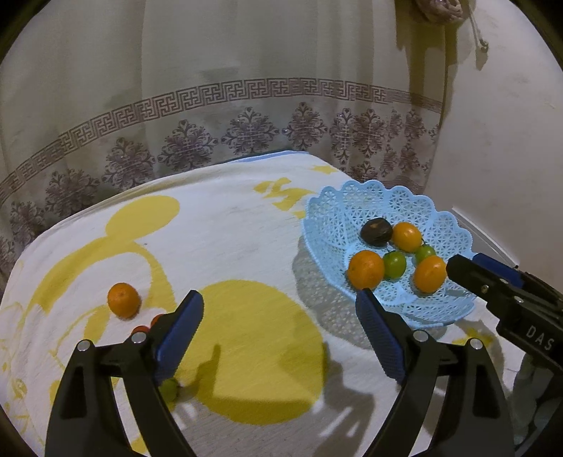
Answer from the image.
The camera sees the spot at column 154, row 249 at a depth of 27cm.
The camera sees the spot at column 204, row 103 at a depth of 41cm.
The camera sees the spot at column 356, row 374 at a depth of 15cm.
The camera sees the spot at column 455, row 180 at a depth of 70cm.
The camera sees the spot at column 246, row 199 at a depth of 34cm.
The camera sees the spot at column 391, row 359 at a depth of 7cm.
